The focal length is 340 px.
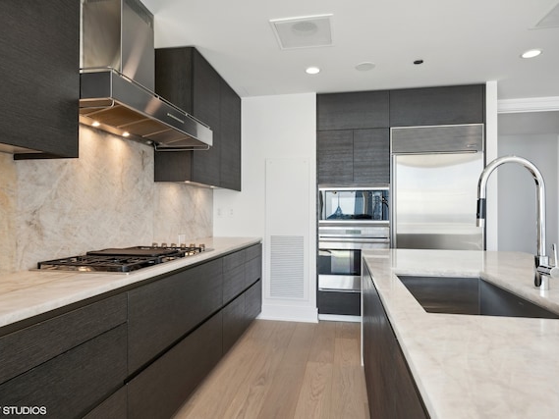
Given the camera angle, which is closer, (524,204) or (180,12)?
(180,12)

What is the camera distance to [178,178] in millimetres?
2706

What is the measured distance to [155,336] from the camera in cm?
167

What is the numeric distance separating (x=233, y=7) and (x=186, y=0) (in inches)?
11.3

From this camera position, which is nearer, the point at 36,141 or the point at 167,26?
the point at 36,141

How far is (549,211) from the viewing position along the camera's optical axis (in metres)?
4.97

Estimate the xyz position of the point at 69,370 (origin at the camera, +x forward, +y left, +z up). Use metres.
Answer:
(1.17, 0.71, -0.54)

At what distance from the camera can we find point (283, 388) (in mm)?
2273

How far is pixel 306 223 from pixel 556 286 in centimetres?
262

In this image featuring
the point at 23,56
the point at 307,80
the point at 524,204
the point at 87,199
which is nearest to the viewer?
the point at 23,56

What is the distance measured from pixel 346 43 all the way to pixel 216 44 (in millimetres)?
1001

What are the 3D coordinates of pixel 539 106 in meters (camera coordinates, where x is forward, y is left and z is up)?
(3.87, -2.93, 1.16)

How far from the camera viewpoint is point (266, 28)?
2428 mm

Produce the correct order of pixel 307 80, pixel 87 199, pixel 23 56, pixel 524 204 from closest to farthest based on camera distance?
pixel 23 56
pixel 87 199
pixel 307 80
pixel 524 204

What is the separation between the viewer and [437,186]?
11.6 feet

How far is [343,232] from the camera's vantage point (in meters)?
3.70

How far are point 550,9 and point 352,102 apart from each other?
181 cm

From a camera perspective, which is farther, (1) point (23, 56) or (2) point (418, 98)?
(2) point (418, 98)

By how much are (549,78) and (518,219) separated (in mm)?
2495

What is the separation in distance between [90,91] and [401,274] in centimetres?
164

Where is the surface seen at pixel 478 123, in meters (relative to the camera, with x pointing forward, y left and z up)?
(3.47, -2.01, 0.87)

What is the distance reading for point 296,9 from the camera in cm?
218

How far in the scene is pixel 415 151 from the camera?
3.58m
